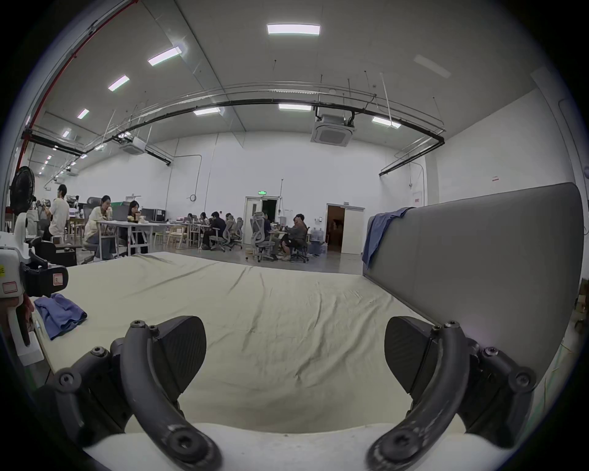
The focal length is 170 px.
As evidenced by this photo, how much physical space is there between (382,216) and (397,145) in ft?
26.51

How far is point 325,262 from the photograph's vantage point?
493.4 cm

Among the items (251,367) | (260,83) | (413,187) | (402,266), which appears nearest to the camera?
(251,367)

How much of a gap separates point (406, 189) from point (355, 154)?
3.03 metres

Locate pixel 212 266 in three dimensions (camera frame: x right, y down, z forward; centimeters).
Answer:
(-61.0, 23.4, 120.1)

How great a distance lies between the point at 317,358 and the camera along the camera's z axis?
38.1 cm

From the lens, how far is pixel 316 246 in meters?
6.20

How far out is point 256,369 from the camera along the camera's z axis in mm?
324

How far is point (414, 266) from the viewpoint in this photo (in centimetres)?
70.1

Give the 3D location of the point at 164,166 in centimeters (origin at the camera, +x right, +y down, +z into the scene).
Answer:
(-691.2, -367.7, 713.5)

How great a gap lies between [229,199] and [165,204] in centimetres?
371.7

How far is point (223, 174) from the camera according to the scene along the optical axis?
23.539 feet

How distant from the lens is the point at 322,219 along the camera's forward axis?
7231mm

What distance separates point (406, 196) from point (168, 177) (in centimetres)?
1197.8

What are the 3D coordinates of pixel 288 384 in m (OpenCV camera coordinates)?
(-0.013, 0.321, 0.285)

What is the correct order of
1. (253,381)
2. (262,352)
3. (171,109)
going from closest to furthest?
(253,381), (262,352), (171,109)

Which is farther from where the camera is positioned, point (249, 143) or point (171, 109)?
point (249, 143)

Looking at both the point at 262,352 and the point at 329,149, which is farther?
the point at 329,149

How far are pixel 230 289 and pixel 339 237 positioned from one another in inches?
272.07

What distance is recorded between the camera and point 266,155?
715.4cm

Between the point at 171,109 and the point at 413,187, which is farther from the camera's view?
the point at 413,187

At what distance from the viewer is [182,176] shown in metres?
7.16

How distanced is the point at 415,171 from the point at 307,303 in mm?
8811
